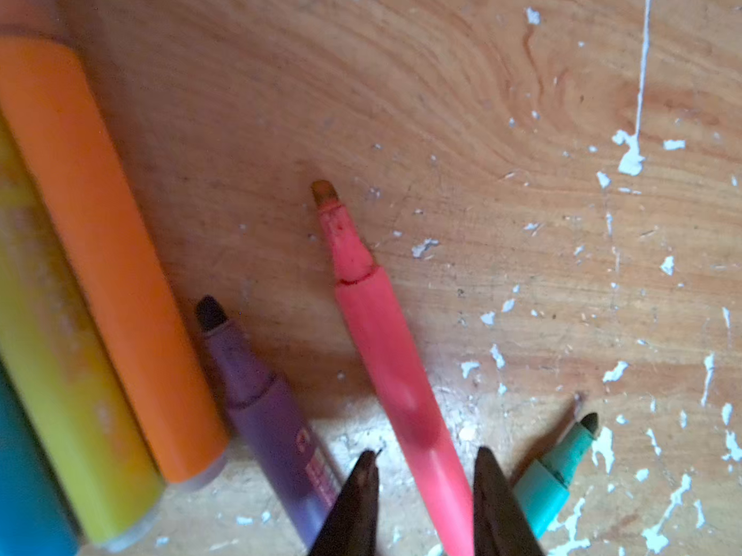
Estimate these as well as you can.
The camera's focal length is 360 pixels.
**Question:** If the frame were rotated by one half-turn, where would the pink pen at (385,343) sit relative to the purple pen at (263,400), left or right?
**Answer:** left

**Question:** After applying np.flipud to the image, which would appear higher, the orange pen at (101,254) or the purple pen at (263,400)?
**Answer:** the purple pen

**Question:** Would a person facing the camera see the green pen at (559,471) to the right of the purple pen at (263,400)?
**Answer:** no

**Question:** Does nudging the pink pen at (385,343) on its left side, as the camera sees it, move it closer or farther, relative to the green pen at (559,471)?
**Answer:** closer

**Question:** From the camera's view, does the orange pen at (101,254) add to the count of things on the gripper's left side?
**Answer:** yes

